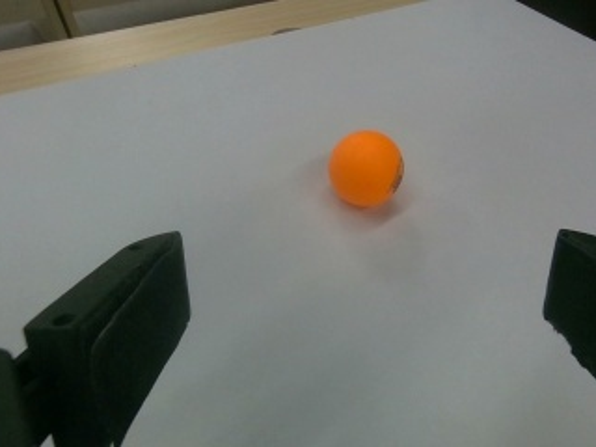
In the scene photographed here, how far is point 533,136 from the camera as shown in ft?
0.898

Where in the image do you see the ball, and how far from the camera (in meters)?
[364, 168], 0.199 meters

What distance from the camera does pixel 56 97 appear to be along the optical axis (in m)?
0.268

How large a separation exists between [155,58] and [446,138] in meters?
0.239

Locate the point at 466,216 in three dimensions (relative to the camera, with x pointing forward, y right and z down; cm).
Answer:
(22.3, 9.6, -0.4)

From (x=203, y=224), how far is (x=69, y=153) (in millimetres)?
94

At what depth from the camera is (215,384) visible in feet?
0.528

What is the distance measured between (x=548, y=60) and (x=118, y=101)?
13.99 inches

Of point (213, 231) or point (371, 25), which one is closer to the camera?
point (213, 231)

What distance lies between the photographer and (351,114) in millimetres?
278

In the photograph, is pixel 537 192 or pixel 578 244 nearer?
pixel 578 244

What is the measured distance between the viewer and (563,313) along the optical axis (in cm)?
6.9

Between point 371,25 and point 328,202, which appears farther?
point 371,25

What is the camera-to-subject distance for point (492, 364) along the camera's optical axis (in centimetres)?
17.0

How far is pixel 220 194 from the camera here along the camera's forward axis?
8.83 inches

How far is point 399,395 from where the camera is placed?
160 mm

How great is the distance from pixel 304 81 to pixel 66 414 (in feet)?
0.896

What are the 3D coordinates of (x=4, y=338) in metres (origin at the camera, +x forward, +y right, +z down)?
(0.169, -0.117, 0.046)
